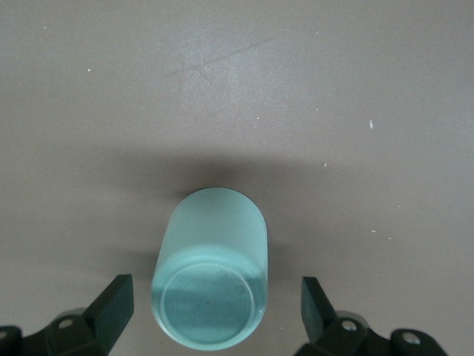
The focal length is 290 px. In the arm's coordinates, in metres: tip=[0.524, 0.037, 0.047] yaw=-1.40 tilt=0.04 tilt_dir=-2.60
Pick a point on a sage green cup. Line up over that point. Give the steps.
Sage green cup: pixel (211, 275)
Spot straight below the gripper: (219, 283)
Offset right in the picture ~ -0.002 m
Offset up in the picture ~ 0.022 m
Picture right, in the arm's axes = (cos(yaw), sin(yaw)) = (cos(-1.40), sin(-1.40)) = (0.170, -0.985)
Picture up, in the arm's axes = (-sin(yaw), cos(yaw)) = (0.985, 0.170)
Move = offset right * picture right + offset up * picture up = -0.002 * (0.170, -0.985) + 0.022 * (0.985, 0.170) = (0.021, 0.006) m
New position = tip + move = (0.524, 0.037) + (0.021, 0.006) = (0.545, 0.043) m
Distance to move = sqrt(0.021**2 + 0.006**2) = 0.022 m
Lined up before the move (within 0.02 m)? 0.022 >= 0.02, so no
